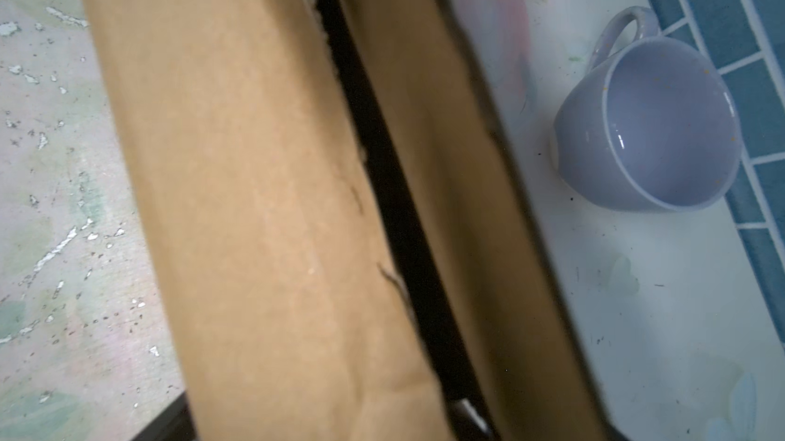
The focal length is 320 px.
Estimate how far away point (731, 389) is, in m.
0.301
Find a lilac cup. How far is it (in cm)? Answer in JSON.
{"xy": [657, 127], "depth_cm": 26.7}
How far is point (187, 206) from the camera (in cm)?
6.1
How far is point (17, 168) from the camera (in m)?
0.209
